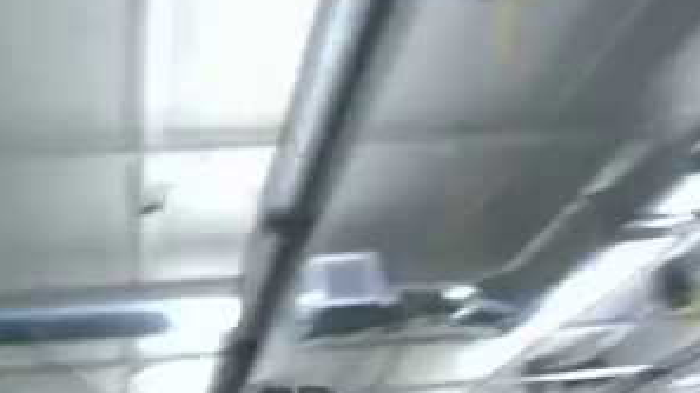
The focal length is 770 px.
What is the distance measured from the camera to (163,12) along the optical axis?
2012 mm

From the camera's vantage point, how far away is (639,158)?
3.016 meters

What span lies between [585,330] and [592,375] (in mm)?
511

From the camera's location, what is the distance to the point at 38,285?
290.6 centimetres

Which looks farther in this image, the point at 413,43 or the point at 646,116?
the point at 646,116

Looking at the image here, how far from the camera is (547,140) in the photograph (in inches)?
110.88

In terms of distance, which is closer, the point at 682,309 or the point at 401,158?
the point at 401,158

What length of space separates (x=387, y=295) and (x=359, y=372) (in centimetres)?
70.7

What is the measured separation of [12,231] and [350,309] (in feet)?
4.970

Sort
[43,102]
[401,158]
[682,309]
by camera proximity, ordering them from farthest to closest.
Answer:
[682,309]
[401,158]
[43,102]

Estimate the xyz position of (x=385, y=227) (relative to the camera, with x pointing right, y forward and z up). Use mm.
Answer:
(125, 3049, -124)

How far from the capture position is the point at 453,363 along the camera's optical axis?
13.110 ft

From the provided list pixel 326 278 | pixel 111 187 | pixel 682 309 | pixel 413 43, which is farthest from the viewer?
pixel 682 309

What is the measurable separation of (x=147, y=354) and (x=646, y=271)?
2.295 m

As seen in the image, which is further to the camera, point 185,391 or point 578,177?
point 185,391

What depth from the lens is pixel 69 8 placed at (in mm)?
1927

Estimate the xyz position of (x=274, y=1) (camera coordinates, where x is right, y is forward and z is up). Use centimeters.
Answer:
(-20.7, 207.0, 51.0)

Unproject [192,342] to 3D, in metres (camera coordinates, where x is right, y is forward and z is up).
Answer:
(-0.706, 3.315, -0.650)

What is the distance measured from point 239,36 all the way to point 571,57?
40.57 inches

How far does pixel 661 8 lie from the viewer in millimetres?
2415

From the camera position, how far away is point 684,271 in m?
3.723

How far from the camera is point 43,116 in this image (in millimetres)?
2202

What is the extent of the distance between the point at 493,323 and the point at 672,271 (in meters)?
0.806
